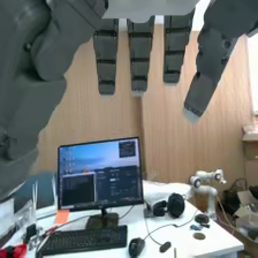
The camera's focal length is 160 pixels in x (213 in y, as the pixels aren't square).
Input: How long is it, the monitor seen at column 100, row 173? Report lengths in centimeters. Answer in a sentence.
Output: At its longest, the monitor seen at column 100, row 173 measures roughly 53.3 centimeters.
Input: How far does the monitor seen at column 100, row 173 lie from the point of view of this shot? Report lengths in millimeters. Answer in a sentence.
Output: Looking through the camera, the monitor seen at column 100, row 173 is about 1015 millimeters away.
